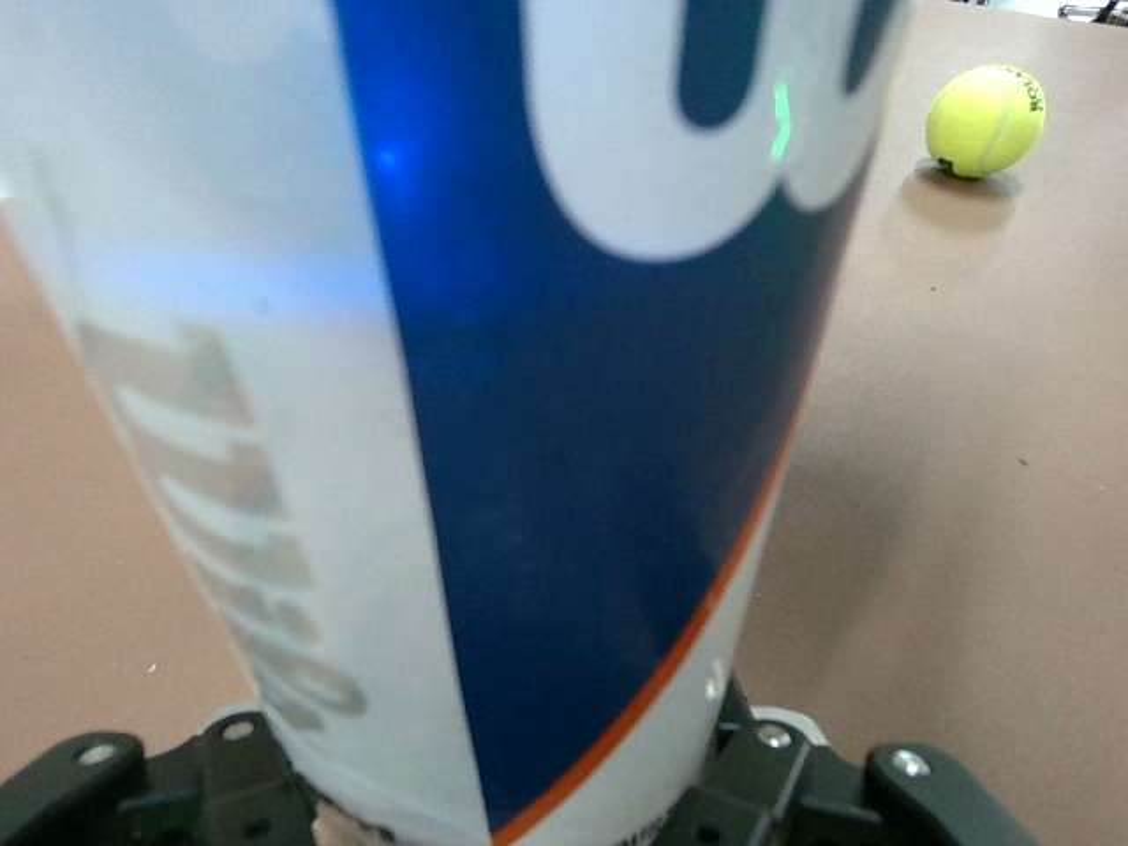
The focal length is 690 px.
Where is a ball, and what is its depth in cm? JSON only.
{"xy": [984, 120], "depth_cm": 42.4}
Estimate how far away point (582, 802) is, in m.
0.085
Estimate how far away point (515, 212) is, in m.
0.044
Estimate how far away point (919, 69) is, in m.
0.662
